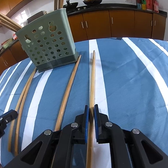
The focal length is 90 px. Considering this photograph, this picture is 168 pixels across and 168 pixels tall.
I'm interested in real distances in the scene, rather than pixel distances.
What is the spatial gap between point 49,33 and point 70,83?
0.12 metres

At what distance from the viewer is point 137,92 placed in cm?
12.6

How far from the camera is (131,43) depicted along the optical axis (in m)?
0.24

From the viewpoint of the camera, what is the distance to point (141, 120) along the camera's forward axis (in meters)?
0.10

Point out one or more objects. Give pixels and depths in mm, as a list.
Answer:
- cloth (134, 85): 137 mm

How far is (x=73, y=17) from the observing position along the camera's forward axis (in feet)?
3.13

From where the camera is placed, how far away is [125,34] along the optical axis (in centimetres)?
111.4

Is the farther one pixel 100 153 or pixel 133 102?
pixel 133 102

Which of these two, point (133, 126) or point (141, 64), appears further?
point (141, 64)

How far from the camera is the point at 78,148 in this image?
93 millimetres

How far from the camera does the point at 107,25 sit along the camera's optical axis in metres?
1.04

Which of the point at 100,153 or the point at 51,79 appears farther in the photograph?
the point at 51,79

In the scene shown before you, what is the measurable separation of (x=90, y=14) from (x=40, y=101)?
1.26 meters

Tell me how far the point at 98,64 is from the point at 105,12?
1.21 metres

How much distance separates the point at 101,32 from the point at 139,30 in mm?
656

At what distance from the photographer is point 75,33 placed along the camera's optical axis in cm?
114.9

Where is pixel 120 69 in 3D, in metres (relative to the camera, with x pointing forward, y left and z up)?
(0.172, -0.075, 0.032)

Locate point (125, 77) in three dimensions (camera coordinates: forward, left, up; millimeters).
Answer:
(154, -80, 13)
